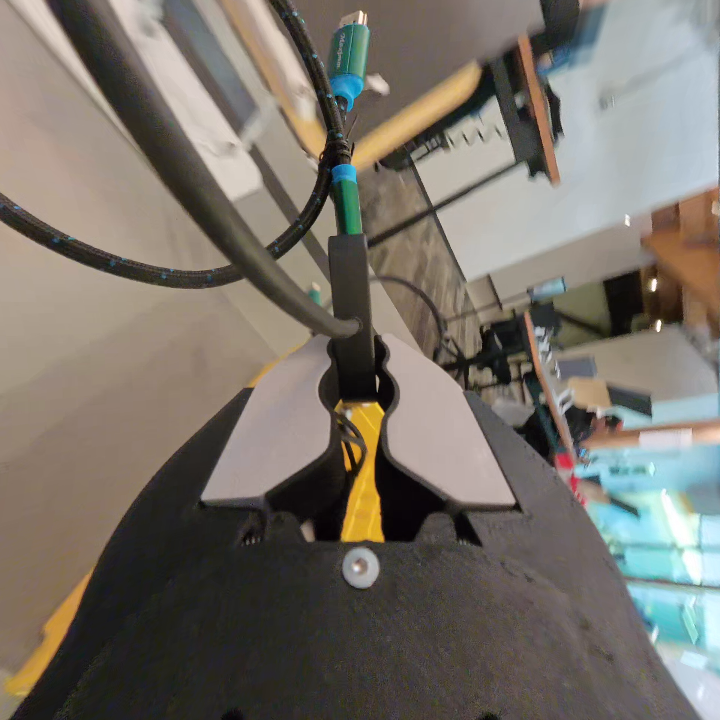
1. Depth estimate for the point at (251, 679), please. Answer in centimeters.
~3.8 cm
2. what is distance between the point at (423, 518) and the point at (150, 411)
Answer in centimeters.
~28.2 cm
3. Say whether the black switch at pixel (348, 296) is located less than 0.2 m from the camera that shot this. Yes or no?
yes
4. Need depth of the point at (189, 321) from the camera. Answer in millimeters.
~317 mm
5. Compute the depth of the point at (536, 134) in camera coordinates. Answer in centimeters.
~130.9 cm
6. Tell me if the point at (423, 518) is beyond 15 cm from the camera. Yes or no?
no
